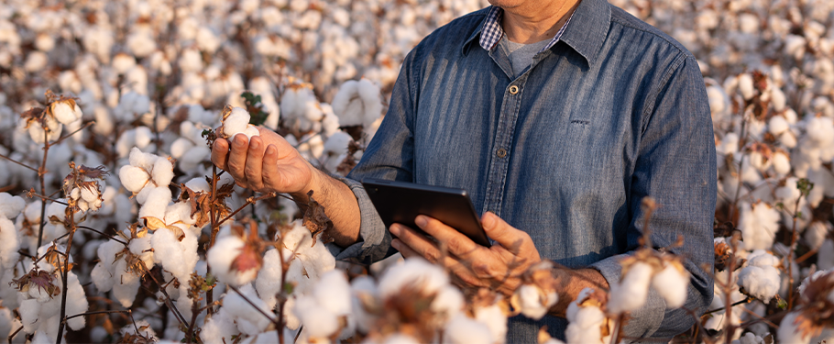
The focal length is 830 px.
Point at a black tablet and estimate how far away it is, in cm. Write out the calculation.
Location: (426, 205)
Edge pixels: (362, 184), (479, 221)
Span in the image = √((479 − 362)² + (221 − 184)²) = 123 px
Physical span ≈ 18.0 cm
Distance = focal length × physical span ÷ span in the image = 830 × 18.0 ÷ 123 = 121.5 cm
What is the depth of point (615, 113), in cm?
147.0
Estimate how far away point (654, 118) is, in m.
1.425
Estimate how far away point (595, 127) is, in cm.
147.2
